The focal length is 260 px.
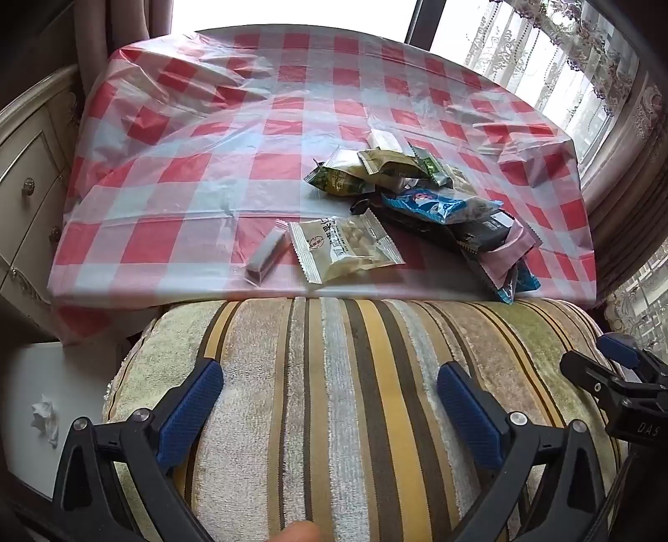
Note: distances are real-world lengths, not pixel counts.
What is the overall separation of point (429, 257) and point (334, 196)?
0.373 ft

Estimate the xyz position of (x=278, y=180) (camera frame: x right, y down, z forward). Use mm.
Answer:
(-54, -115, 254)

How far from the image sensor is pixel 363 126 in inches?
14.22

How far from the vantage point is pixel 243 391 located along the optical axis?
10.4 centimetres

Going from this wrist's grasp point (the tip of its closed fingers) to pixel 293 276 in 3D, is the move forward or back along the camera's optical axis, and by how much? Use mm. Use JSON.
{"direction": "forward", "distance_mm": 65}

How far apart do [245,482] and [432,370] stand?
0.314ft

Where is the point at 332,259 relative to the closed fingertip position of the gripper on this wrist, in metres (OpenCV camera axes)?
(0.002, -0.056, 0.058)

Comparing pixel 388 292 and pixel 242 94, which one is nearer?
pixel 388 292

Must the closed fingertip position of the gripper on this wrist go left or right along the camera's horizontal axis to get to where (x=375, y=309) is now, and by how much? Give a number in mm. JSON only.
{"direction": "right", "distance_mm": 28}

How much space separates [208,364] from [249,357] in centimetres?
2.4

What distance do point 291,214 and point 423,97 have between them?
0.473 meters

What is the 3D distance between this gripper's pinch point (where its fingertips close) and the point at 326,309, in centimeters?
3.0

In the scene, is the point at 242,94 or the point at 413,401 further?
the point at 242,94

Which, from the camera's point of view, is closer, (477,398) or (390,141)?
(477,398)

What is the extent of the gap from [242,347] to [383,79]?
1.931ft

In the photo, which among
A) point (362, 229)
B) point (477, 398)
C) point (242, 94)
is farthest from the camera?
point (242, 94)

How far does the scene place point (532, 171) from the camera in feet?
1.186

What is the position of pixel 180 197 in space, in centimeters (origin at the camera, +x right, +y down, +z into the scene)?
(-15.4, -9.4, 22.4)

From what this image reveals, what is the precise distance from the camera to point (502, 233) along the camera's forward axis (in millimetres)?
209

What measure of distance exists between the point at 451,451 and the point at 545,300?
8.12 inches

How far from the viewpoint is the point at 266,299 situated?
171mm

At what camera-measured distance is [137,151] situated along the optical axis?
25.5cm

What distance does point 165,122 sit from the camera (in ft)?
0.899

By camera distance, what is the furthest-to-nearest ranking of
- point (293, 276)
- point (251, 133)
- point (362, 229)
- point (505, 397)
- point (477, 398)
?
point (251, 133), point (362, 229), point (293, 276), point (505, 397), point (477, 398)

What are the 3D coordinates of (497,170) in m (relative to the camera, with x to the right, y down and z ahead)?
(0.331, -0.233, 0.389)

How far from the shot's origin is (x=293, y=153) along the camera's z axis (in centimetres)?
28.5

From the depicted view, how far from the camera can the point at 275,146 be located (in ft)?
0.947
